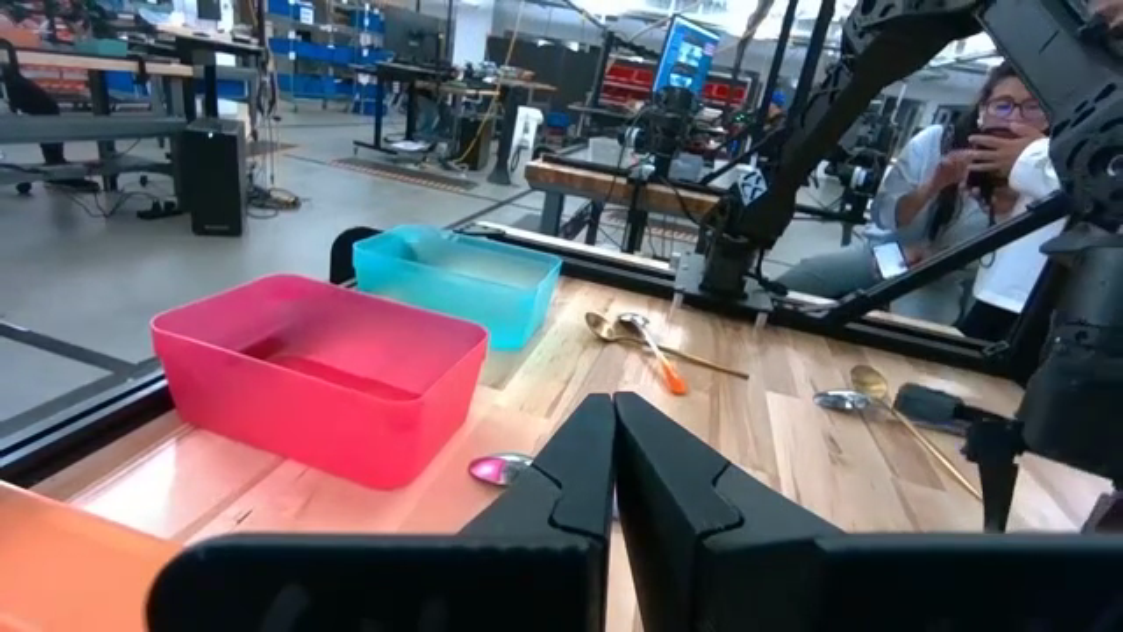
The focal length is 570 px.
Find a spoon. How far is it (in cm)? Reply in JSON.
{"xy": [602, 327], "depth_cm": 61.1}
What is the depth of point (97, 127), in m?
3.034
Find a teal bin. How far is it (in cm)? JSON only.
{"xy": [481, 297], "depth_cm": 52.3}
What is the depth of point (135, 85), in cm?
322.2
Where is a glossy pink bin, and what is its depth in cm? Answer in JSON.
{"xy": [383, 371], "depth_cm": 44.4}
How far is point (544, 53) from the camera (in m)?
4.307
